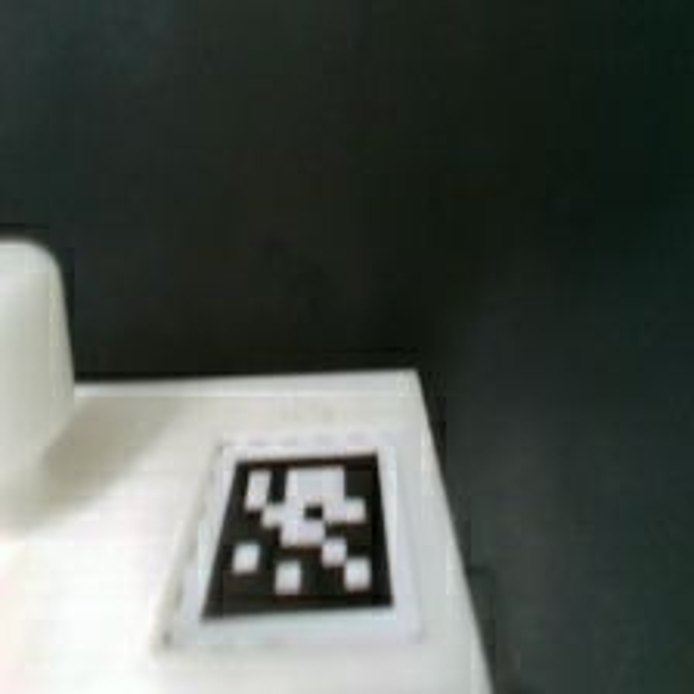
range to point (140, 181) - 3.6 in.
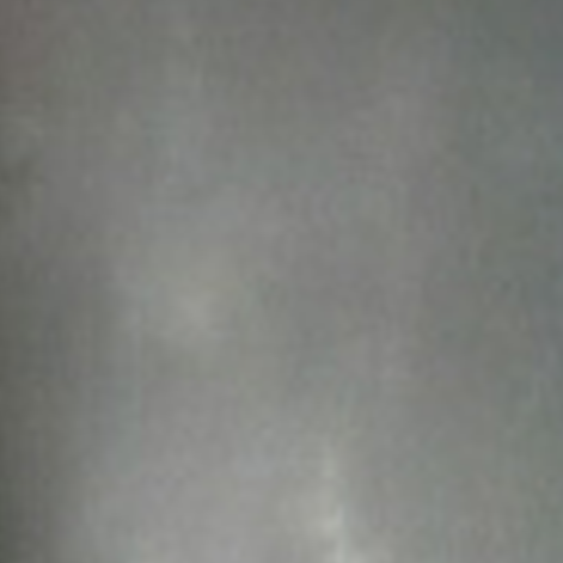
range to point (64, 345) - 5.3 in.
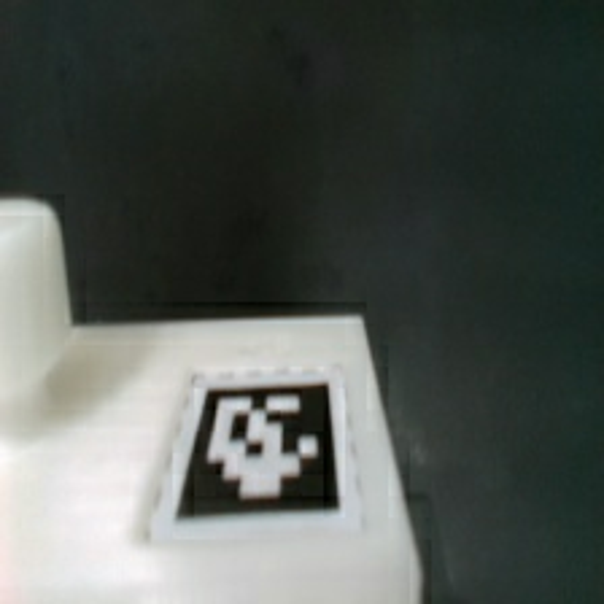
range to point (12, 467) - 2.5 in.
